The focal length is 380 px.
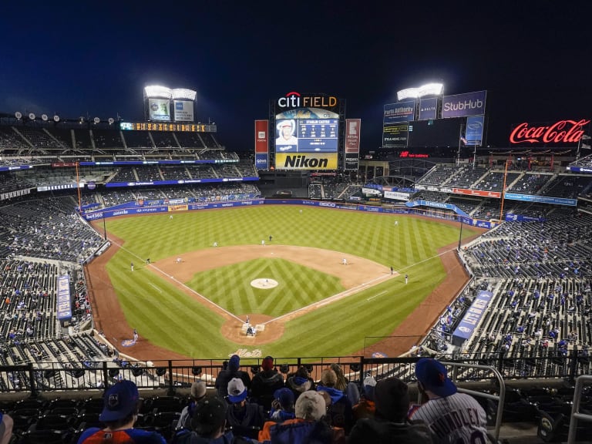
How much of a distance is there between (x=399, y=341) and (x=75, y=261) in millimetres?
26137

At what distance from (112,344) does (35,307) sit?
605cm

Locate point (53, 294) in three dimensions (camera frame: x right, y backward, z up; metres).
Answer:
(-15.40, -22.80, -4.63)

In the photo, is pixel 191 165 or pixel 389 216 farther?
pixel 191 165

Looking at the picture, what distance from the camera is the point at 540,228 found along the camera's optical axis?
137ft

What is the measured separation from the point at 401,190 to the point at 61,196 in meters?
54.9

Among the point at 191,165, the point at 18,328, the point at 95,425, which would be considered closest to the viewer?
the point at 95,425

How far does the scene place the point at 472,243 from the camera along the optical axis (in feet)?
132

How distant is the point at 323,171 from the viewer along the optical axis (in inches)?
2694

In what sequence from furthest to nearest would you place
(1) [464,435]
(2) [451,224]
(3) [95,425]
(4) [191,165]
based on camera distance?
(4) [191,165]
(2) [451,224]
(3) [95,425]
(1) [464,435]

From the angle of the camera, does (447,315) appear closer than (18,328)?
No

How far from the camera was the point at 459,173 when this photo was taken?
64.8 m

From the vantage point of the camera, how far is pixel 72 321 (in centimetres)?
2025

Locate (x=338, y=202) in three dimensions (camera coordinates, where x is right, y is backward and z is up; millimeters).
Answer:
(7080, -67032, 3400)

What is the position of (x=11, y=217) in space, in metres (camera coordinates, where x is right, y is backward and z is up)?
(-31.43, -39.30, 0.47)

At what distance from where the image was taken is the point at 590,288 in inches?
963

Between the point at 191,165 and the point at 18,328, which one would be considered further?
the point at 191,165

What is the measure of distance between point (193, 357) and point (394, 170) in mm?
68620

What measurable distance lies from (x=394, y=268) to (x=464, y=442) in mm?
30068

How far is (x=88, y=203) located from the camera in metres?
55.3

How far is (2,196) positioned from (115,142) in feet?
103

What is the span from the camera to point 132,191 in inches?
2519

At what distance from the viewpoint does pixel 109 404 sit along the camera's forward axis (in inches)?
127
